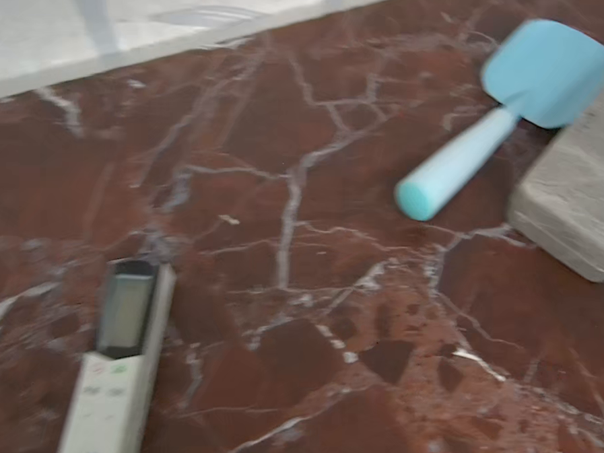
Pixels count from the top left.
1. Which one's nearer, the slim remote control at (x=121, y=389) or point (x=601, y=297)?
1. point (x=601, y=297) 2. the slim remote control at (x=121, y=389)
2. the slim remote control at (x=121, y=389)
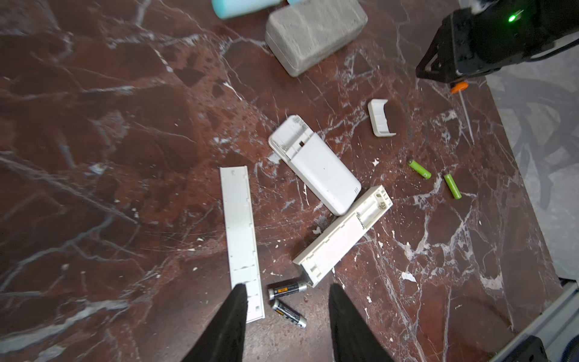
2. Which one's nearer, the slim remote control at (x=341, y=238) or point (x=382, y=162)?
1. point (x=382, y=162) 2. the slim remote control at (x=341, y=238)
2. the slim remote control at (x=341, y=238)
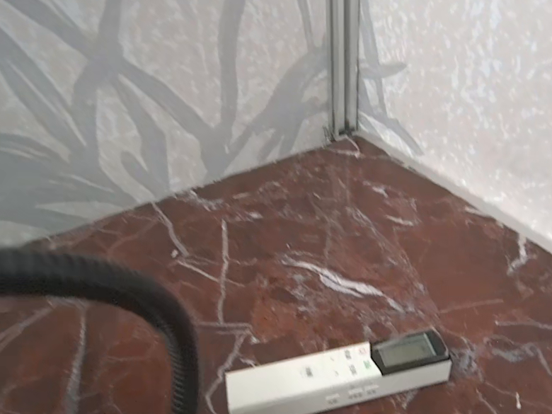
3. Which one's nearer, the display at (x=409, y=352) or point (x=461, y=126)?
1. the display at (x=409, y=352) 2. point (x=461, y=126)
1. the display at (x=409, y=352)
